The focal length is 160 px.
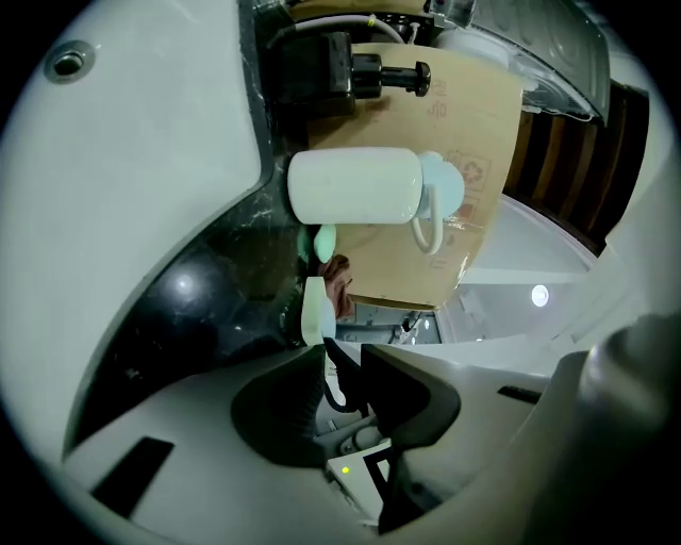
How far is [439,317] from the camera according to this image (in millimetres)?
5141

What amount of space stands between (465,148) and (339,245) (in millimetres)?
283

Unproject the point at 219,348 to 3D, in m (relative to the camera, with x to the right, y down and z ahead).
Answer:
(-0.072, 0.047, 0.077)

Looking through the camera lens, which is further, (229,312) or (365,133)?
(365,133)

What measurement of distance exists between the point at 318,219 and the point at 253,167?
0.09 metres

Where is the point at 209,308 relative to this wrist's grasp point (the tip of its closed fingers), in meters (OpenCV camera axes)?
(-0.080, -0.032, -0.038)

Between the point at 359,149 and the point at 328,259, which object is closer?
the point at 359,149

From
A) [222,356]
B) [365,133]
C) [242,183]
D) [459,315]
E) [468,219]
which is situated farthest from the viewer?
[459,315]

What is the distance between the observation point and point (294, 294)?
192 mm

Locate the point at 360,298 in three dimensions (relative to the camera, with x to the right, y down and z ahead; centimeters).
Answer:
(5.8, 9.0, 48.9)

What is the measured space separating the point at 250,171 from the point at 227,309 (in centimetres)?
11.0

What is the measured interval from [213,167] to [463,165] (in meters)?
0.29

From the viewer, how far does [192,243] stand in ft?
0.20

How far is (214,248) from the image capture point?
0.248ft

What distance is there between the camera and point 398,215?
16.6 cm

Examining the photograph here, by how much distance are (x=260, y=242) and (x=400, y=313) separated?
3.611 ft

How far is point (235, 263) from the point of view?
0.09 metres

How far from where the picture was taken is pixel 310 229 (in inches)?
9.53

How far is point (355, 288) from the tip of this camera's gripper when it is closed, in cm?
33.8

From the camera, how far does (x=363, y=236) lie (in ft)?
1.04

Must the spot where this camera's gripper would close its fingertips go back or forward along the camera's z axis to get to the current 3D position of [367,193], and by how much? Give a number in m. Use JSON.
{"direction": "forward", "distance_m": 0.039}

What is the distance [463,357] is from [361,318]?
0.97 metres

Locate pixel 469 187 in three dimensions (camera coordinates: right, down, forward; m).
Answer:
(0.203, -0.129, 0.197)

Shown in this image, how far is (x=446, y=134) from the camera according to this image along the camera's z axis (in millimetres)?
159

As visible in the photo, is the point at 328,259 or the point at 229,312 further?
the point at 328,259

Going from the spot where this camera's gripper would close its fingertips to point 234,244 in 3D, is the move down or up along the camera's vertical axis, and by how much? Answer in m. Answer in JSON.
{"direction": "up", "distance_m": 0.070}

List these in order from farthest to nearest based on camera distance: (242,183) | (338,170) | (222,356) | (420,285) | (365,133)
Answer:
1. (420,285)
2. (365,133)
3. (338,170)
4. (242,183)
5. (222,356)
